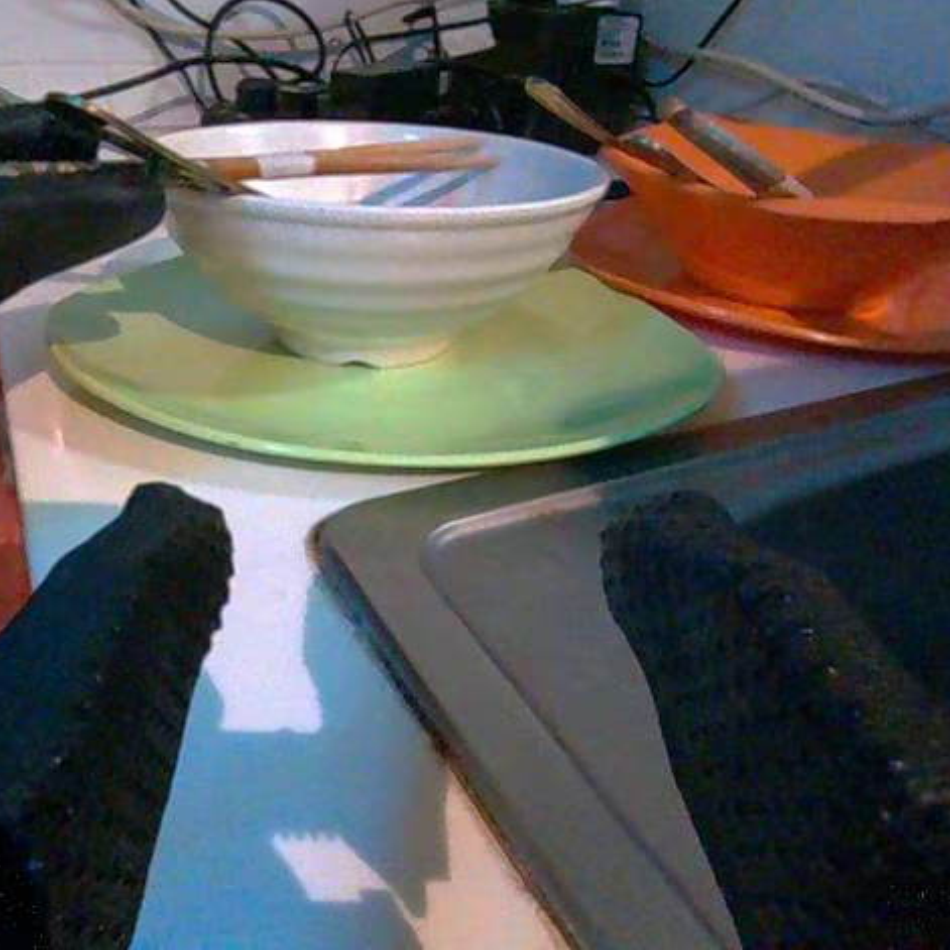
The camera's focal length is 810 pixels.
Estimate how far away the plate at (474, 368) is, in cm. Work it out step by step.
Physical size ≈ 21.6 cm
Endpoints: (52, 353), (721, 377)
Apparent size = √((721 − 52)² + (377 − 353)²) = 669 px
Distance = focal length × physical size ÷ apparent size = 810 × 21.6 ÷ 669 = 26.2 cm
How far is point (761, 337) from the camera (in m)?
0.333
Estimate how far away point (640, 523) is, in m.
0.096
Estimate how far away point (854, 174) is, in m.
0.409
